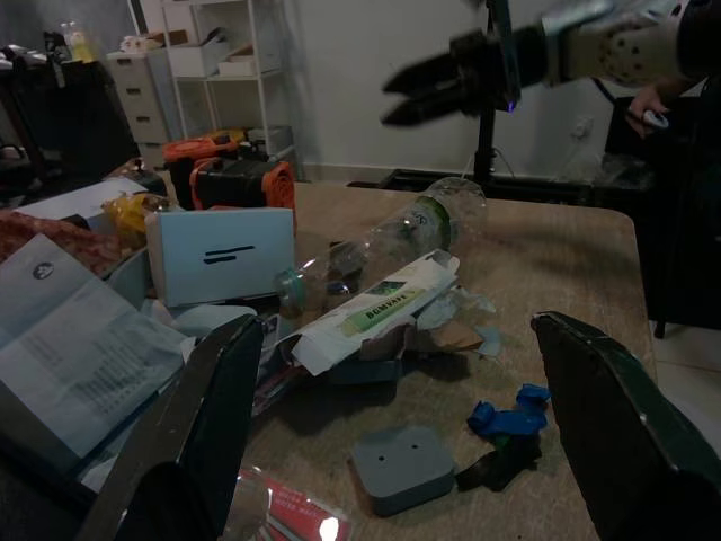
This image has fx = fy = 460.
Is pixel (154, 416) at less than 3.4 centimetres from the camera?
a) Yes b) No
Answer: b
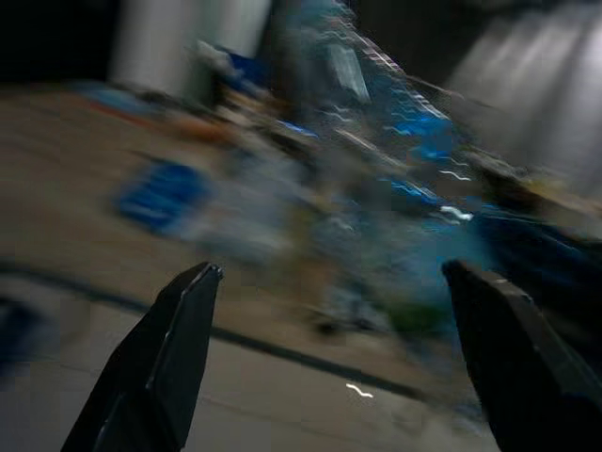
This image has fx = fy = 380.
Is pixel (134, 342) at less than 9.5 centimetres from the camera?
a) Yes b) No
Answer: a
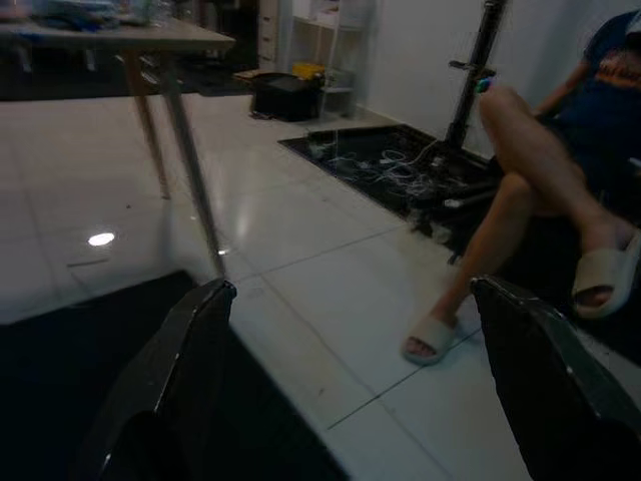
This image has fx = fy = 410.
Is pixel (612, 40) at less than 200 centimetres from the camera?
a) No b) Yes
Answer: b
